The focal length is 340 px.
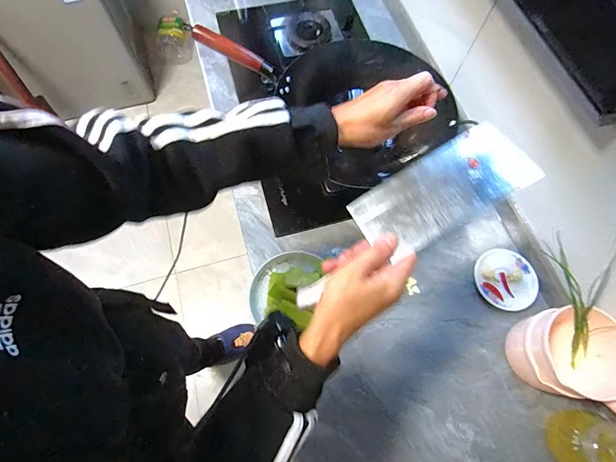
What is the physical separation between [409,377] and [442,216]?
1.359ft

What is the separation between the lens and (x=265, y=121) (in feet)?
1.217

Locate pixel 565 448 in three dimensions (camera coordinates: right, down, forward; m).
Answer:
(0.421, 0.354, 0.561)

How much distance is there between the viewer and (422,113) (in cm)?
43.4

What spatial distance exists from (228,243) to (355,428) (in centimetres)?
102.4

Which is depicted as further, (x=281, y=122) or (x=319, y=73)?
(x=319, y=73)

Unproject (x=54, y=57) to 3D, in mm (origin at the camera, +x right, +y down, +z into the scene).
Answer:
(-1006, -688, 1366)

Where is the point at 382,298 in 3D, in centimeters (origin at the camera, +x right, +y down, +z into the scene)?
(7.4, 6.6, 33.9)

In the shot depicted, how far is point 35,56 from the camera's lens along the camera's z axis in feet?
4.372

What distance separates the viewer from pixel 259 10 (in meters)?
0.996

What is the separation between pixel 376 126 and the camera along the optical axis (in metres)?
0.414

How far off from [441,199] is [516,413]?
500 mm

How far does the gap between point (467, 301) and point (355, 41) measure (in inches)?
23.43

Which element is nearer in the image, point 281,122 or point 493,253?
point 281,122

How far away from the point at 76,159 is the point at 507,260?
0.769 metres

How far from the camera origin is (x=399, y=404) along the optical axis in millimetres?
641

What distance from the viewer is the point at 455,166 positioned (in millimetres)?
383

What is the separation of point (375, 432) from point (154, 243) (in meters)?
1.161

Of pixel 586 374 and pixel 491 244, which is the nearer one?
pixel 586 374

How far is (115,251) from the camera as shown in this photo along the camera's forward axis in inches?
54.86

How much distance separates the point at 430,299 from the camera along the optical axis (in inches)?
28.20

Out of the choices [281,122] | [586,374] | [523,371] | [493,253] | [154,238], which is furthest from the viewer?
[154,238]

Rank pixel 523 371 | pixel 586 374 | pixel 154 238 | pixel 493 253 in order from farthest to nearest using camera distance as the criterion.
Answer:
pixel 154 238
pixel 493 253
pixel 523 371
pixel 586 374
